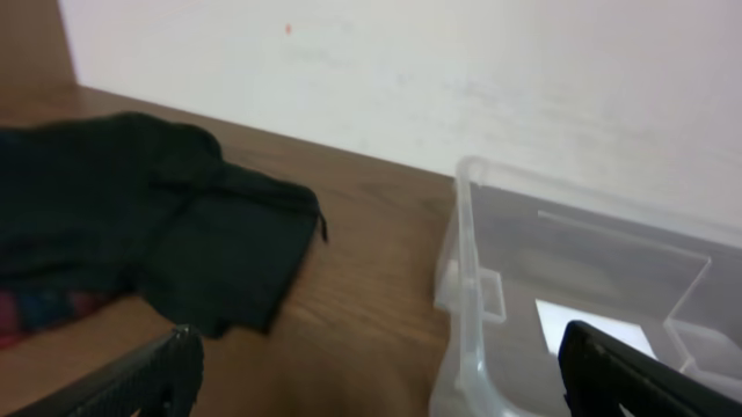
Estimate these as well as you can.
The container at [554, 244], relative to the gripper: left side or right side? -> Right.
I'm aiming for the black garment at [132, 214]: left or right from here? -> Left.
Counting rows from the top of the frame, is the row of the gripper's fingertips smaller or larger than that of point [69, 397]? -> Smaller.
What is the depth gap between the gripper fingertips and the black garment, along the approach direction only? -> 0.207 m.
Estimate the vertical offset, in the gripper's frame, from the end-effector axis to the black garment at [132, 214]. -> 0.069 m down.
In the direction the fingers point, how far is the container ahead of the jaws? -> 0.285 m.
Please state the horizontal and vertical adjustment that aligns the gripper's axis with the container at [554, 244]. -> 0.201 m right / 0.146 m down.
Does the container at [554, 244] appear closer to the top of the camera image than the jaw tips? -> Yes.
